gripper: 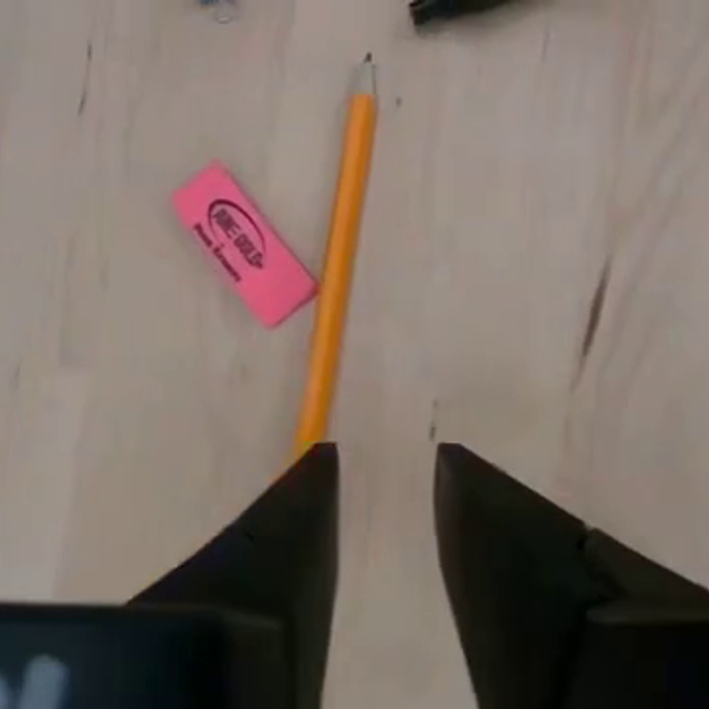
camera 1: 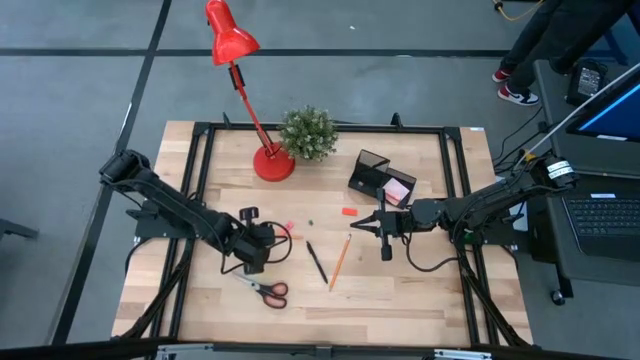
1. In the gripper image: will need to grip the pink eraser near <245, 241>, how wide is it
~1.9 centimeters
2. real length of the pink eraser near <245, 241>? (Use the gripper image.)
~5.0 centimeters
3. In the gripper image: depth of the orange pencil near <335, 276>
~18.1 centimeters
